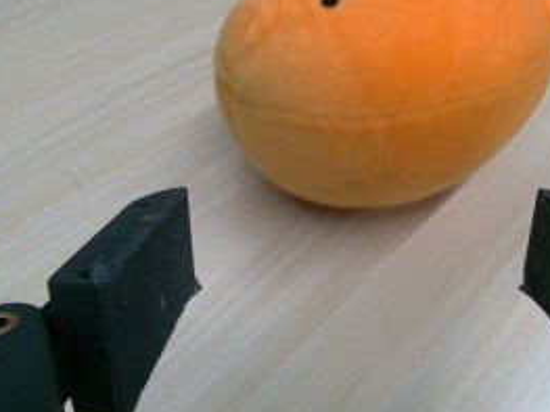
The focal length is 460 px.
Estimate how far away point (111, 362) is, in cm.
6.6
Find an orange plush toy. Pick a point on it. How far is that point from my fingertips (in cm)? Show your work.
Where the fingertips would meet: at (358, 214), depth ≈ 11.4 cm
Orange plush toy: at (390, 49), depth ≈ 14.4 cm
Ahead = object depth - fingertip depth = 14.4 - 11.4 = 3.0 cm
Right of the fingertips ≈ 1.3 cm
Down from the fingertips ≈ -5.0 cm
Straight-line distance = √(ahead² + right² + down²) = √(3.0² + 1.3² + (-5.0)²) = 6.0 cm
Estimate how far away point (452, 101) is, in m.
0.15
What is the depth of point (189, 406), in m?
0.16
